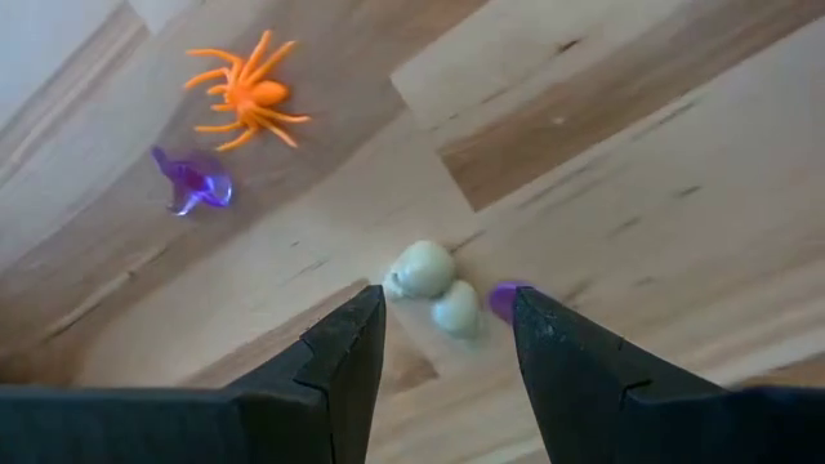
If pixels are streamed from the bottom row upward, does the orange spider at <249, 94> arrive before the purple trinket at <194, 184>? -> no
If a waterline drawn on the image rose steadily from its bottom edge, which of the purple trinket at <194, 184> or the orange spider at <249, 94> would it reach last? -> the orange spider
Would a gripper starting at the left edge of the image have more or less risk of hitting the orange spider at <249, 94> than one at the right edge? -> more
